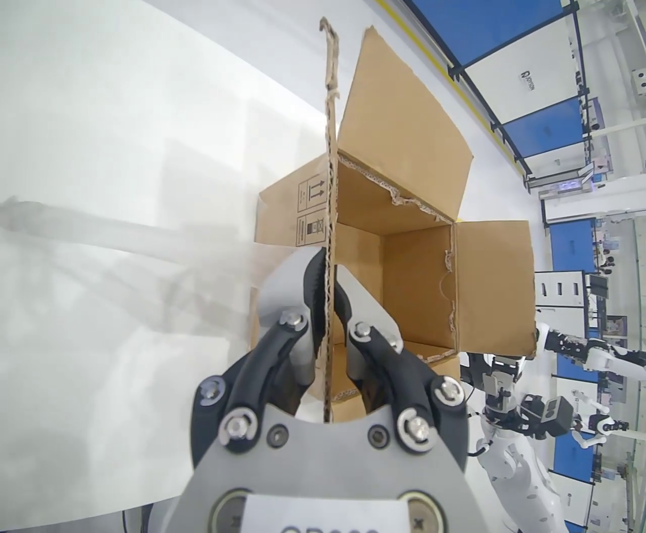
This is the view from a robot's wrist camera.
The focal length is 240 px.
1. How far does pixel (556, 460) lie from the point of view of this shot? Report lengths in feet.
15.2 ft.
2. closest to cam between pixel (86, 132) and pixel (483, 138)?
Pixel (86, 132).
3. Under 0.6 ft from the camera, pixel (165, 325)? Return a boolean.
False
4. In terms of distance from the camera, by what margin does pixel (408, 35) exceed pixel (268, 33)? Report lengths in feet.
2.7 ft.
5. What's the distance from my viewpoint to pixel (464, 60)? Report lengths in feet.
7.3 ft.
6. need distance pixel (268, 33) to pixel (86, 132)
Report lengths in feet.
4.2 ft.
